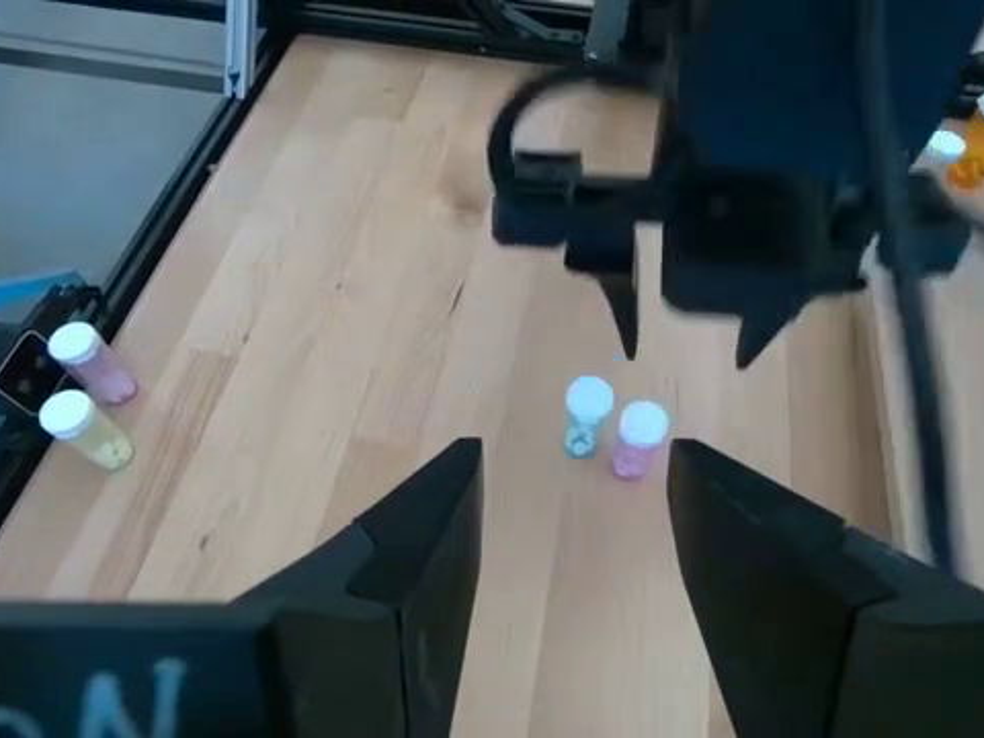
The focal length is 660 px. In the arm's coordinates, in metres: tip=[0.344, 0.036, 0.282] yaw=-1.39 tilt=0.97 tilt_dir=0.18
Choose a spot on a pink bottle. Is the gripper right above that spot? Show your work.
Pink bottle: at (78, 349)
Where the gripper would land: (527, 708)
Offset right in the image: about -0.268 m
Offset up in the image: about 0.179 m
Image right, in the arm's axes = (cos(yaw), sin(yaw)) = (cos(-1.39), sin(-1.39)) = (0.180, -0.984)
Image up, in the arm's axes = (-sin(yaw), cos(yaw)) = (0.984, 0.180)
Move = offset right * image right + offset up * image up = -0.268 * (0.180, -0.984) + 0.179 * (0.984, 0.180) = (0.128, 0.296) m
Goal = tip + move = (0.344, 0.036) + (0.128, 0.296) = (0.472, 0.332) m
Length of the move = sqrt(0.128^2 + 0.296^2) = 0.322 m
Lined up (within 0.02 m)? 0.322 >= 0.02, so no
